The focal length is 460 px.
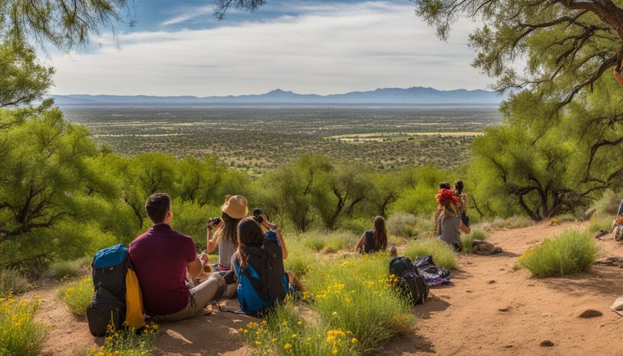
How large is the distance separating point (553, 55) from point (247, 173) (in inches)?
2185

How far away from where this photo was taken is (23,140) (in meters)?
16.8

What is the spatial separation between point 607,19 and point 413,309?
17.3ft

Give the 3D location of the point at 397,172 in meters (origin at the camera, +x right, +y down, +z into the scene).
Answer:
(8.33, -0.53, 44.06)

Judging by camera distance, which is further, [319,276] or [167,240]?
[319,276]

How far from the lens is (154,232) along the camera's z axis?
16.6 ft

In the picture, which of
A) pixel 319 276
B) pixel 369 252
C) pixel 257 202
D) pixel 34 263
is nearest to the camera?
pixel 319 276

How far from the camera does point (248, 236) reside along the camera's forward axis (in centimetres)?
554

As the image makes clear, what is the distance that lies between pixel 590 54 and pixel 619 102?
5331 mm

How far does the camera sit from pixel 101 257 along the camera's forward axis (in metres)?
4.85

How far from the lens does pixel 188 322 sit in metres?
5.48

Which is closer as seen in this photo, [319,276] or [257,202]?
[319,276]

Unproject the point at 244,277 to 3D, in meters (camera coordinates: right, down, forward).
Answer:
(-0.82, 1.23, 5.63)

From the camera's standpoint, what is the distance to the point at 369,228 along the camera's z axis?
102 ft

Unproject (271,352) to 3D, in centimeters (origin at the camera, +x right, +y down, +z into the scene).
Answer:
(-37, 160, 419)

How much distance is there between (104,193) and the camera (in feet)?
69.9

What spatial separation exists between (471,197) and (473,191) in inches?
16.8

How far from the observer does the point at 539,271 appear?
7152 mm

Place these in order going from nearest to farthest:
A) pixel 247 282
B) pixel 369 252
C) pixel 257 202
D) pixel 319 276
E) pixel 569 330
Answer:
pixel 569 330 → pixel 247 282 → pixel 319 276 → pixel 369 252 → pixel 257 202

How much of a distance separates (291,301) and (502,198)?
21945mm

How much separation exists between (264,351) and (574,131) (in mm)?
16339

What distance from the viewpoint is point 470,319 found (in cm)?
552

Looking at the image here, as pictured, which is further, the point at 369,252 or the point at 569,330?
the point at 369,252
